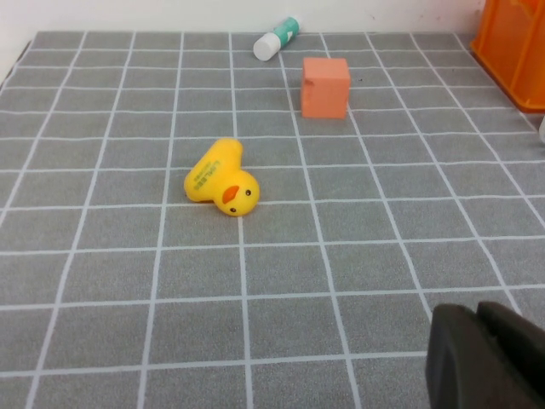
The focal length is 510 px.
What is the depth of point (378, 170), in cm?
37.7
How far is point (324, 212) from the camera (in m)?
0.341
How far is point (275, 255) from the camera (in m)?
0.309
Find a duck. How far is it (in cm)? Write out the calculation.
Position in the image: (218, 179)
Edge pixels: (201, 158), (255, 205)
Size in pixels = sqrt((255 - 201)^2 + (205 - 158)^2) = 72 px
Actual size: about 4.5 cm
Depth = focal length * actual size / size in pixels = 510 * 4.5 / 72 = 31.9 cm
